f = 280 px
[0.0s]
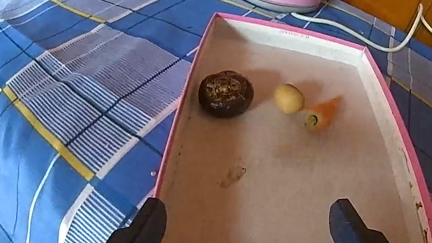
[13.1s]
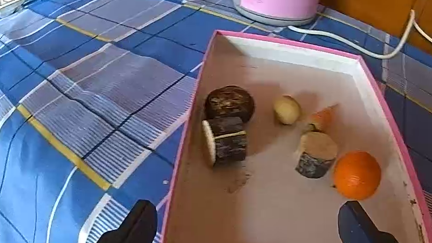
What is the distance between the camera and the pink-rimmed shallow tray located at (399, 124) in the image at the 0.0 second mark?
~22.3 cm

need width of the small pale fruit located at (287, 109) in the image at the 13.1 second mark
~2.6 cm

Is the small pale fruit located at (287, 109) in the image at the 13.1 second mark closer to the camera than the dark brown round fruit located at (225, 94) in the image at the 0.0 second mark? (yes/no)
No

